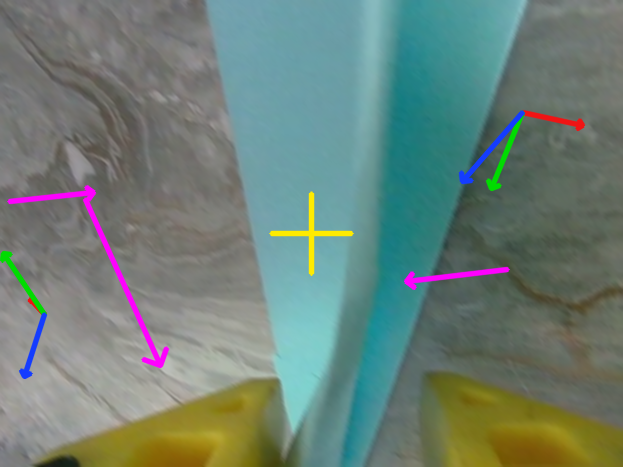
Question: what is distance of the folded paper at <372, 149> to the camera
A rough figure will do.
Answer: Approximately 11 cm

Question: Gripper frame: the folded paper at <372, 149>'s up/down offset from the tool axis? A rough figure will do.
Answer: 4 cm up

